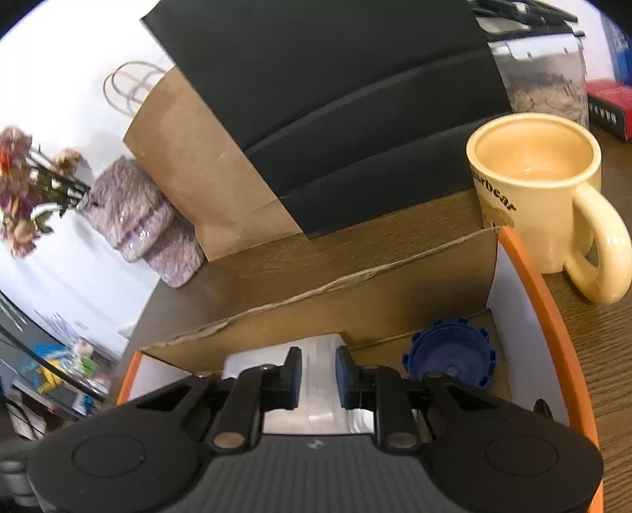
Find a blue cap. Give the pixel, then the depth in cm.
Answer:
[450,355], 15.4 cm

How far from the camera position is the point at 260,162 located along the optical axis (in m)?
0.28

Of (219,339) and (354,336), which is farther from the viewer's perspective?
(219,339)

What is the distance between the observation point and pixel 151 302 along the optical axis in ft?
1.78

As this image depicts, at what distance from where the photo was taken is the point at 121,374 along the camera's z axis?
0.44 metres

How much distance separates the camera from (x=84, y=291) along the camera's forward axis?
0.88 metres

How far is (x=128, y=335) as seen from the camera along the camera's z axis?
111.5 cm

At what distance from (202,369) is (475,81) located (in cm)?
36.7

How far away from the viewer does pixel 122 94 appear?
307mm

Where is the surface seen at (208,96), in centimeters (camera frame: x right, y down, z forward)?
(-10.6, -18.3, 22.9)

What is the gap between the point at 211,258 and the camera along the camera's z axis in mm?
472

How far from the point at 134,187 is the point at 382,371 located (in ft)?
1.51

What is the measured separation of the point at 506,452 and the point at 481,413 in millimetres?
16

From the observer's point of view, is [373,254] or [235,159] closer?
[373,254]

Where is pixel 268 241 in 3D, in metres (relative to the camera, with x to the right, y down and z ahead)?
(-0.066, -0.059, 0.395)

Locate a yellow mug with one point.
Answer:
(541, 189)

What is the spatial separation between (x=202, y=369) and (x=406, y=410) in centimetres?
25.6

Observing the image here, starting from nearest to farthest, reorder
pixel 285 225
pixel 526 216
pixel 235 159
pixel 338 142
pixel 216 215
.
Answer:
1. pixel 526 216
2. pixel 338 142
3. pixel 235 159
4. pixel 285 225
5. pixel 216 215

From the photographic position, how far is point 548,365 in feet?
0.28
